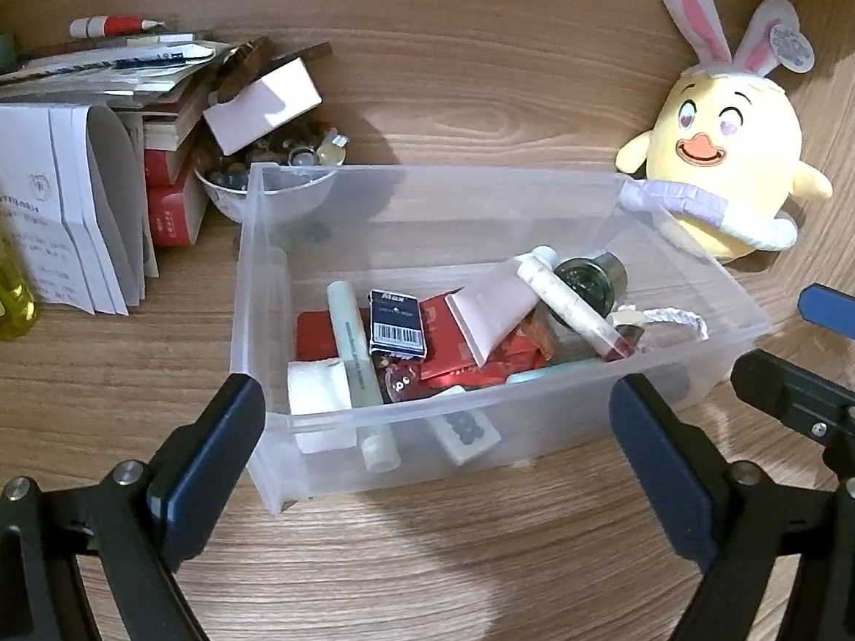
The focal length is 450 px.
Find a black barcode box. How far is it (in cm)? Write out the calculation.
Position in the image: (398, 331)
Endpoints: (369, 325), (422, 324)
Span in the image = sqrt((422 - 369)^2 + (325 - 324)^2) = 53 px
True span ≈ 2.8 cm
Depth = focal length * true span / span in the image = 450 * 2.8 / 53 = 23.8 cm
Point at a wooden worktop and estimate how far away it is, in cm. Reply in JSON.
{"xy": [439, 587], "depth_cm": 14.7}
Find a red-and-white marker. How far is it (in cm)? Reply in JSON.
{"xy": [116, 23], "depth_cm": 23.5}
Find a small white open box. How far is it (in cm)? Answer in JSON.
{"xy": [263, 108], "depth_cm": 25.9}
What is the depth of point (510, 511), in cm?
17.9
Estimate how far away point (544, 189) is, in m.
0.30
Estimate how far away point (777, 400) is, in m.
0.11
